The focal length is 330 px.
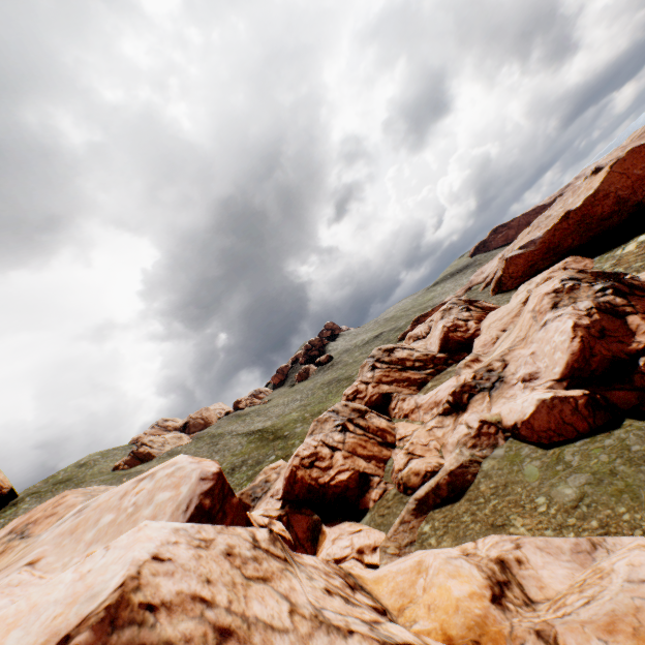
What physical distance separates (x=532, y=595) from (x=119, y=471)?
88132 mm

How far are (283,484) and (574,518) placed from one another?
22484mm

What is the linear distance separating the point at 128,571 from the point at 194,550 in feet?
5.68

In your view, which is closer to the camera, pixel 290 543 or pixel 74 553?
pixel 74 553

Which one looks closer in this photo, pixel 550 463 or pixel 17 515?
pixel 550 463

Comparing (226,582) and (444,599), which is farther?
(444,599)

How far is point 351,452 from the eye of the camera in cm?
3288

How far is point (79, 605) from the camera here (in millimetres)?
6417

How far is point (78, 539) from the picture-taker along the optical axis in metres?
12.9

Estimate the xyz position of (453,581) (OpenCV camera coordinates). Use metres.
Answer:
(4.64, 9.20, 11.68)

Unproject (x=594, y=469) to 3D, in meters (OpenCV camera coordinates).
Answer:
(15.80, 8.57, 19.15)

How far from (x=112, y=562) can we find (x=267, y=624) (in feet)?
12.1

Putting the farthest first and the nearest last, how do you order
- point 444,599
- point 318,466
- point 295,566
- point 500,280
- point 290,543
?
point 500,280, point 318,466, point 290,543, point 444,599, point 295,566

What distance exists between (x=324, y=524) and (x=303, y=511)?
7.42ft

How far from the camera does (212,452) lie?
67068 mm

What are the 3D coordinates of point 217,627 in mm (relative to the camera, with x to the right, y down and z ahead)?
(-2032, 5929, 6383)

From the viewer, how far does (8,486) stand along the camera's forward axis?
7827 centimetres

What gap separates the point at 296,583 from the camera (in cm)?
855

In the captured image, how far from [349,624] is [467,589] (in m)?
5.75

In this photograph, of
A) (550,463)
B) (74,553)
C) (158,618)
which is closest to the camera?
(158,618)

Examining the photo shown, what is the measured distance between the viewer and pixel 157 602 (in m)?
6.26

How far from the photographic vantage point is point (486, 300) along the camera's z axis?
64703 millimetres

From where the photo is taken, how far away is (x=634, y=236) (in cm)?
4727
